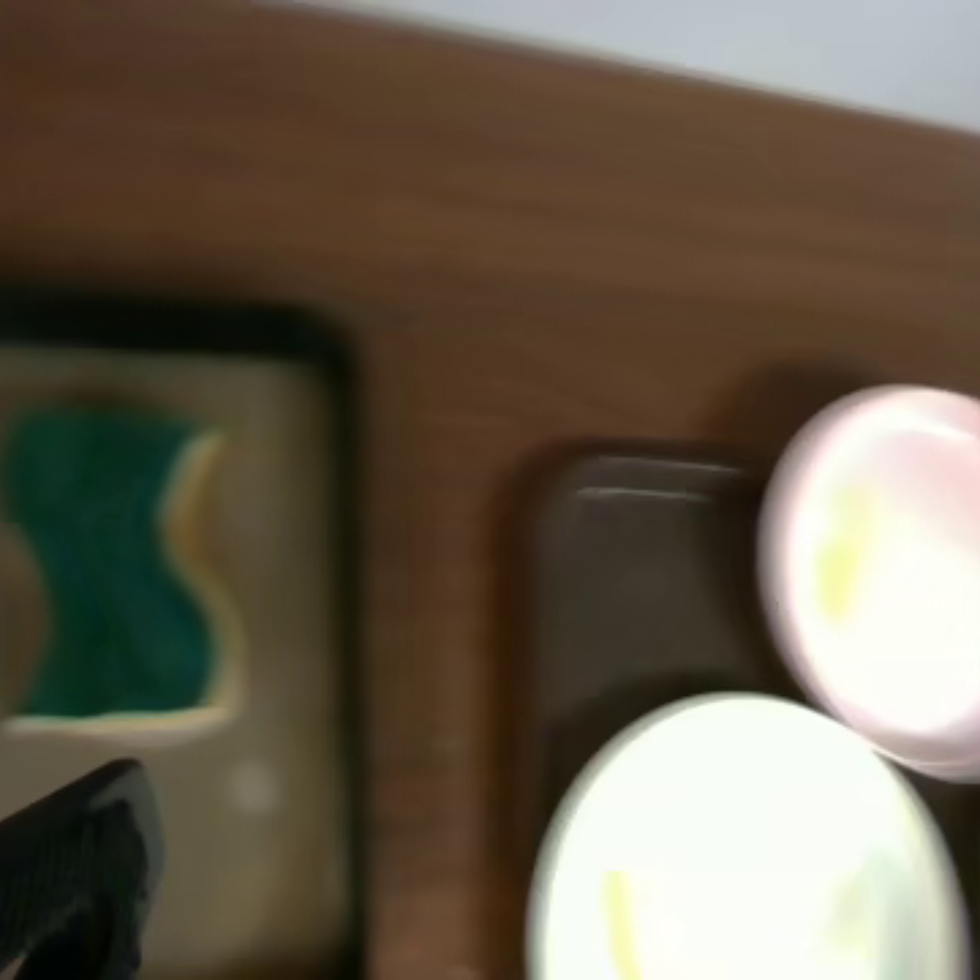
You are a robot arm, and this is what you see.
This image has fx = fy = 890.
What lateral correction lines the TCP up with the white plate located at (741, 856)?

Right: 62 mm.

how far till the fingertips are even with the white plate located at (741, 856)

Roughly 204 mm.

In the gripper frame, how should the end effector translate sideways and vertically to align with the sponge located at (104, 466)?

Left: 181 mm / down: 61 mm.

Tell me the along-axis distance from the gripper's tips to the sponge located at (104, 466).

Roughly 222 mm.

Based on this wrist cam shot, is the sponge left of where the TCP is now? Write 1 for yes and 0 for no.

1

